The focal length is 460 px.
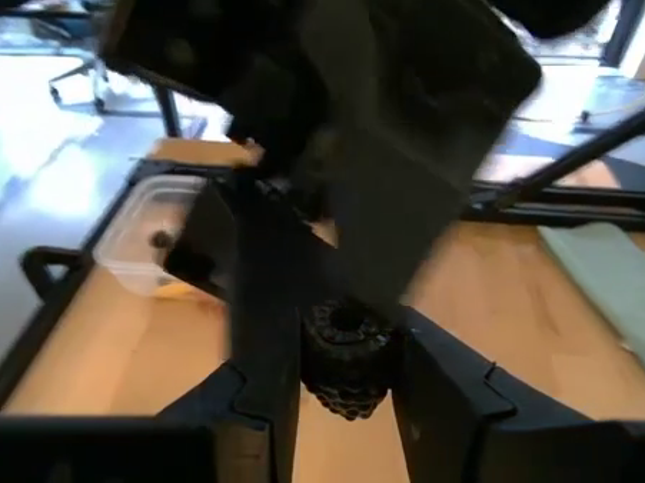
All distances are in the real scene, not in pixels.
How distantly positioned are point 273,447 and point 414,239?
51 mm

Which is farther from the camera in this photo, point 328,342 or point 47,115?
point 47,115

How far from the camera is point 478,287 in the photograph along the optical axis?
0.553m

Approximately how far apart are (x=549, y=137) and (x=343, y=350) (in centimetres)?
272.5

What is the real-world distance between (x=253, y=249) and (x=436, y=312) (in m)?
0.419

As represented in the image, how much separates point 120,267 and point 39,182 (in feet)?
6.971

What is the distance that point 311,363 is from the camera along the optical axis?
0.099 m

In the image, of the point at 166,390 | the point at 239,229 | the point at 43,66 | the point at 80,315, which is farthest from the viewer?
the point at 43,66

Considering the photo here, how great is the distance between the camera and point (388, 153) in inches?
4.10

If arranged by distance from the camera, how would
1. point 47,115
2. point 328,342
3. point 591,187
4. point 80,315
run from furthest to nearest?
1. point 47,115
2. point 591,187
3. point 80,315
4. point 328,342

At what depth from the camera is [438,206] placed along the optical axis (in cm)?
10.5

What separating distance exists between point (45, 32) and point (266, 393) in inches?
138.53

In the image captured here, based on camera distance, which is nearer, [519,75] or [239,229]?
[519,75]

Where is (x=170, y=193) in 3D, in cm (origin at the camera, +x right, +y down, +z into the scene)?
(-20.2, -6.3, 60.9)

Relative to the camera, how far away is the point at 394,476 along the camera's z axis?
0.388m

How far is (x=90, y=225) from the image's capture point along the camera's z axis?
6.471 feet

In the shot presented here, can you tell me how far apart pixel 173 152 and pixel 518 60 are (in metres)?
0.715

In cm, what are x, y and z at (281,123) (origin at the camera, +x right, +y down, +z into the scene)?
(-1.5, -4.2, 16.5)

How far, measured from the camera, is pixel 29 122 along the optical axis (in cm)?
266.8

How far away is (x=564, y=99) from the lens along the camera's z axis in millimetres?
2843

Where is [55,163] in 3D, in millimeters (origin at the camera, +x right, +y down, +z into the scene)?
(-1395, -406, 2351)

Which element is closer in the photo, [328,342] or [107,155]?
[328,342]

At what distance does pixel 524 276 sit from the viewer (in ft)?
1.865
